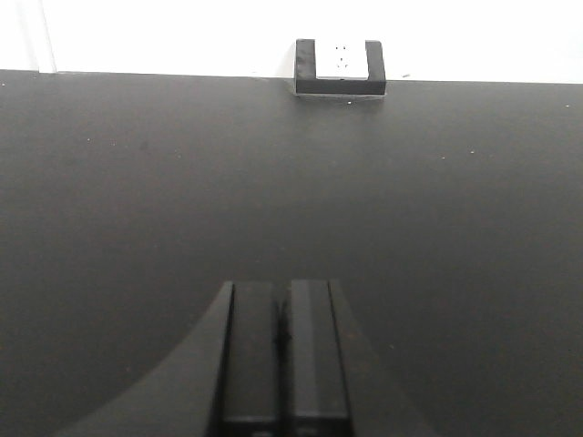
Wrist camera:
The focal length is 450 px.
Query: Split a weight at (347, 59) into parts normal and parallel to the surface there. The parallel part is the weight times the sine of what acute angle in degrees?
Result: 31°.
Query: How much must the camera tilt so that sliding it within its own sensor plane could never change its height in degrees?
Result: 56°.
